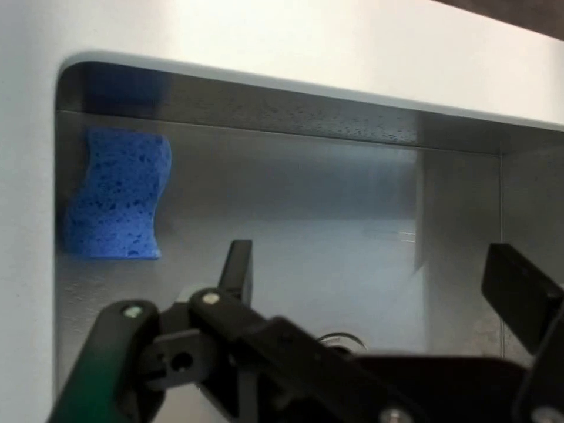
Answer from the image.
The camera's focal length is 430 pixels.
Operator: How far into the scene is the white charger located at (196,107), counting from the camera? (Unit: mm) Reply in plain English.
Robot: No white charger in view, so I can't say.
Operator: Give a pixel on a steel sink, and its distance along the optical axis in mm.
Robot: (284,177), 472 mm
Operator: Tell me: point (149,114) or point (320,312), which is nearer the camera? Reply in plain English.
Robot: Point (149,114), by the look of it.
